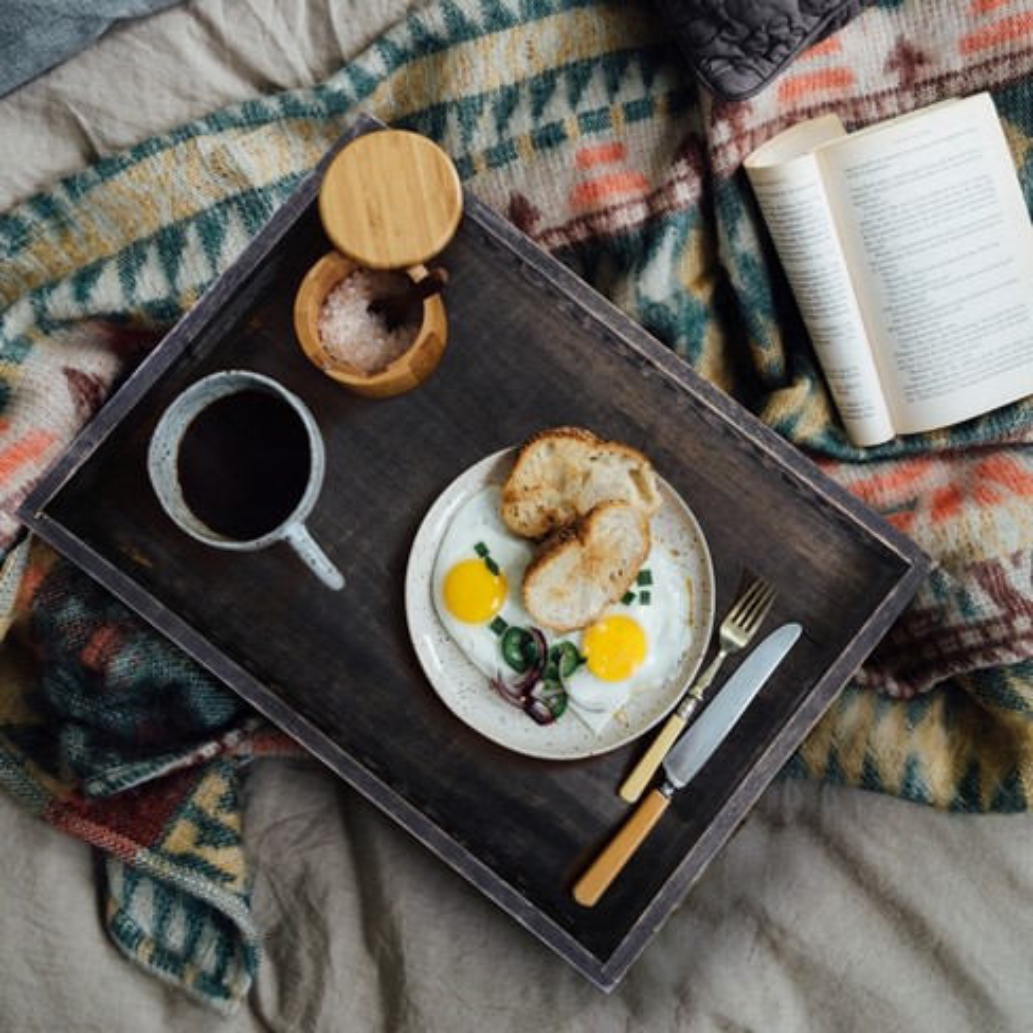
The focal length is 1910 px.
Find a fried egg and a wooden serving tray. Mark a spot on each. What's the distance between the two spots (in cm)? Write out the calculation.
Fried egg: pixel (597, 646), depth ≈ 112.8 cm
Wooden serving tray: pixel (371, 538), depth ≈ 115.2 cm
Gap across the image ≈ 14.9 cm
Depth gap = 115.2 - 112.8 = 2.4 cm
Total distance = √(gap across the image² + depth gap²) = √(14.9² + 2.4²) = 15.1 cm
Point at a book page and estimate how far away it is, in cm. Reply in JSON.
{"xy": [818, 274], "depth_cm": 121.0}
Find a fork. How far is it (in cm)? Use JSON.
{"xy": [693, 697], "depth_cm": 113.3}
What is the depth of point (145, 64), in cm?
123.9
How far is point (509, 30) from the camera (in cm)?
122.7
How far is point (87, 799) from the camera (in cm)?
123.0
